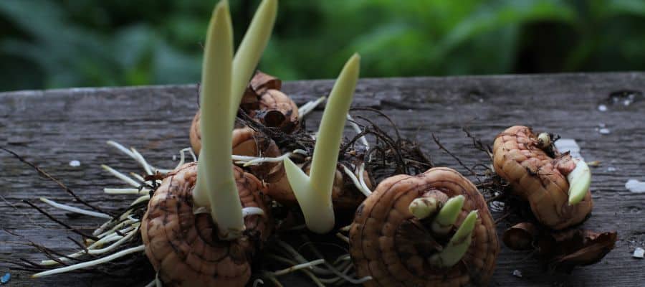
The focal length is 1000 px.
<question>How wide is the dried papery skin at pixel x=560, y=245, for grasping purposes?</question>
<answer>1.4 centimeters.</answer>
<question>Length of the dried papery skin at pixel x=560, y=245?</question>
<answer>4.0 centimeters.</answer>
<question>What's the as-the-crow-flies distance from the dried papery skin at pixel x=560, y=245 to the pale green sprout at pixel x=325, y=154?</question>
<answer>9.9 centimeters.</answer>
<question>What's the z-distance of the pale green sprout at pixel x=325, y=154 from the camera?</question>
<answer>32.9 centimeters.</answer>
